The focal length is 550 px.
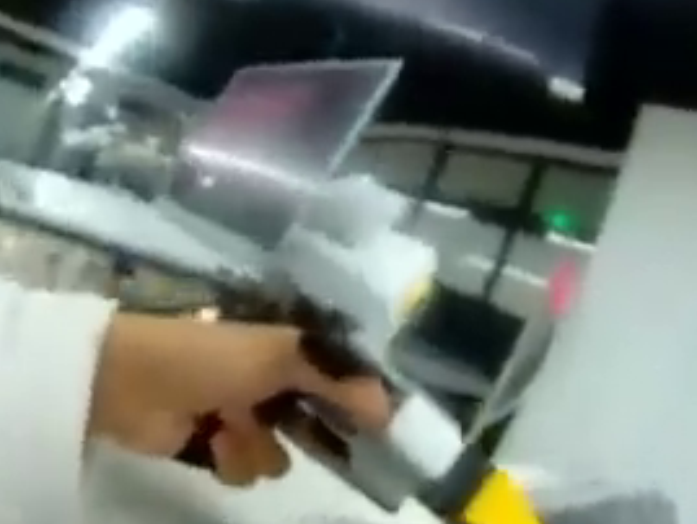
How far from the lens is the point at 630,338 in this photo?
2291 mm

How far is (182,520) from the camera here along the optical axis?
0.325m

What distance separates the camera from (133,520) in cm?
29.6

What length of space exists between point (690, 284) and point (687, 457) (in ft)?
2.510

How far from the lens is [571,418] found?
2.355 metres

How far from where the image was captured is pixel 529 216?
3607mm

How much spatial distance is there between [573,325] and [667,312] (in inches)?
18.76

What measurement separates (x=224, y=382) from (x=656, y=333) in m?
2.466

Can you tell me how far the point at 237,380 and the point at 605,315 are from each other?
250.9cm

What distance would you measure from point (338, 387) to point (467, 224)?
3795mm

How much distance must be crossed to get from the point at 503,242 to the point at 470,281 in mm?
360

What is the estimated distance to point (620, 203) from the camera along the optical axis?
2526 mm

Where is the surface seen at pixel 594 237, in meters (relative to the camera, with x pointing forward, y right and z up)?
(2.604, 1.249, 0.157)

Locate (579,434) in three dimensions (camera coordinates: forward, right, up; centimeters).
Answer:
(231.0, 109.1, -75.0)

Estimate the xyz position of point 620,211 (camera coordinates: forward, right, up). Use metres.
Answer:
(2.517, 1.361, 0.289)

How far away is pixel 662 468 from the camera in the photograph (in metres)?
2.069

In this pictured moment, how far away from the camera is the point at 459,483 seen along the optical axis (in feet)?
0.836

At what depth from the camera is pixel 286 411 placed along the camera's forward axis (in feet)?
0.959
